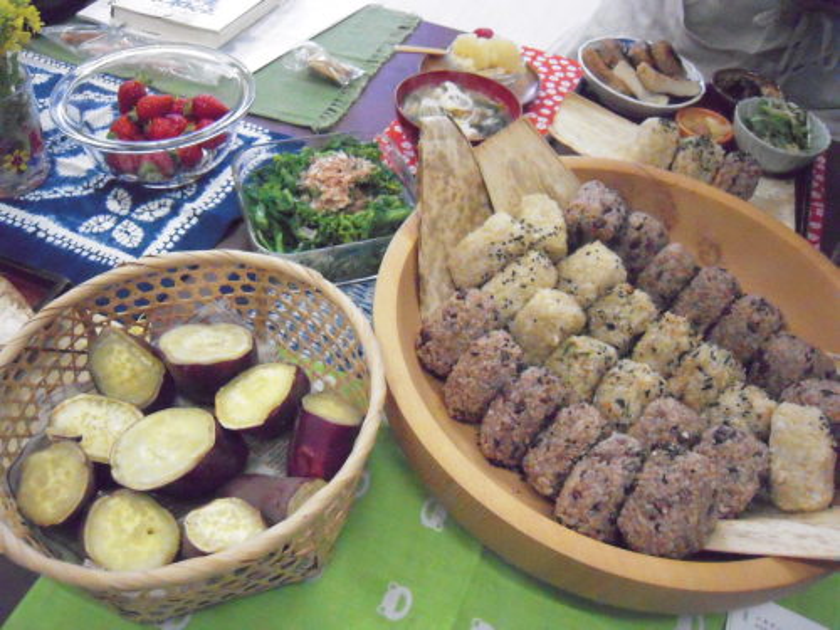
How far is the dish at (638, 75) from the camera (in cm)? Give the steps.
Edge pixels: (582, 74), (705, 85)
Physical size ~ 14.3 cm
Apparent size = sqrt((705 - 582)**2 + (85 - 74)**2) = 123 px
Focal length ~ 680 px
Depth = focal length * physical size / apparent size = 680 * 14.3 / 123 = 79.1 cm
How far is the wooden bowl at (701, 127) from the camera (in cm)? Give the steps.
Edge pixels: (674, 118), (733, 132)
Physical size ~ 6.8 cm
Apparent size = sqrt((733 - 674)**2 + (132 - 118)**2) = 61 px
Depth = focal length * physical size / apparent size = 680 * 6.8 / 61 = 75.8 cm
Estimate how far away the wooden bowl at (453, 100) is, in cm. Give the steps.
Edge pixels: (395, 106), (521, 106)
Physical size ~ 13.0 cm
Apparent size = 521 - 395 = 126 px
Depth = focal length * physical size / apparent size = 680 * 13.0 / 126 = 70.2 cm
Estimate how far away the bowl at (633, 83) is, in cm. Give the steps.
Edge pixels: (581, 74), (704, 85)
Physical size ~ 14.4 cm
Apparent size = sqrt((704 - 581)**2 + (85 - 74)**2) = 123 px
Depth = focal length * physical size / apparent size = 680 * 14.4 / 123 = 79.6 cm
